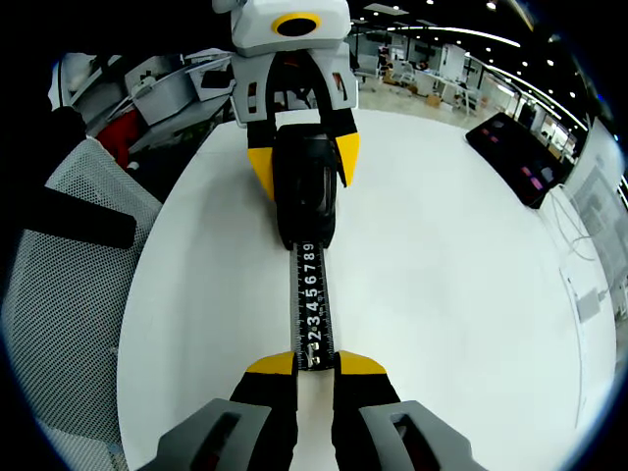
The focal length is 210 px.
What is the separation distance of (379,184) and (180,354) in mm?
261

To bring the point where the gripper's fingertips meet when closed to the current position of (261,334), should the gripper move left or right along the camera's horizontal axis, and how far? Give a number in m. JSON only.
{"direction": "left", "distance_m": 0.043}

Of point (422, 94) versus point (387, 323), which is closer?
point (387, 323)

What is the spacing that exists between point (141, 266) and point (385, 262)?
0.830ft

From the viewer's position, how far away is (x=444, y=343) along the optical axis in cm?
12.2

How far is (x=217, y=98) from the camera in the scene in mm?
871

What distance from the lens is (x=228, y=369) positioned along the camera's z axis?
0.397 feet

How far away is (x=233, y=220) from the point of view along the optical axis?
20.2cm

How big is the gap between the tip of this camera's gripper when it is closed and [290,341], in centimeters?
2.3

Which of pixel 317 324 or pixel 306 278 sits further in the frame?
pixel 306 278

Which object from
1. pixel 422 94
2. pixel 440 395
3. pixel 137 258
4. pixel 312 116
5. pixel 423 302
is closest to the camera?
pixel 440 395

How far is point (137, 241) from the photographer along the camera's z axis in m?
0.194

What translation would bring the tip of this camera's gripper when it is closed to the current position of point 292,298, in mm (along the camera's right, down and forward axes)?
(-21, -26, 19)

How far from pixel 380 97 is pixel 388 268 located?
11.419 ft

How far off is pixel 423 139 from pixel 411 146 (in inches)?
2.17

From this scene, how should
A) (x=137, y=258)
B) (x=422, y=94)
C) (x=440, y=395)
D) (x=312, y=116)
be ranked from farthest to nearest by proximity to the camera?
(x=422, y=94), (x=312, y=116), (x=137, y=258), (x=440, y=395)

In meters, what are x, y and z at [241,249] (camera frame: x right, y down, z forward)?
(-0.067, 0.001, 0.180)

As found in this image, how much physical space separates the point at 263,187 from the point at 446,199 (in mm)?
220

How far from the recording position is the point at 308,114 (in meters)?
0.391

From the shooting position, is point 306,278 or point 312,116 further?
point 312,116

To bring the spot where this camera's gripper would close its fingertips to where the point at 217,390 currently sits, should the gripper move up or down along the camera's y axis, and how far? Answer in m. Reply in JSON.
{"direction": "down", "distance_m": 0.039}

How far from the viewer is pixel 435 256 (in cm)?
16.5

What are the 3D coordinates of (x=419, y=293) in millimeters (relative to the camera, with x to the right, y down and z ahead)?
(81, 35, 147)

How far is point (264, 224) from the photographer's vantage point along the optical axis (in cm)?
19.7

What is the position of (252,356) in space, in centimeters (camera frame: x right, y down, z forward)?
(-4.5, 7.5, 12.7)

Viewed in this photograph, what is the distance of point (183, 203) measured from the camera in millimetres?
227

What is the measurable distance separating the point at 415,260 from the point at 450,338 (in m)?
0.073
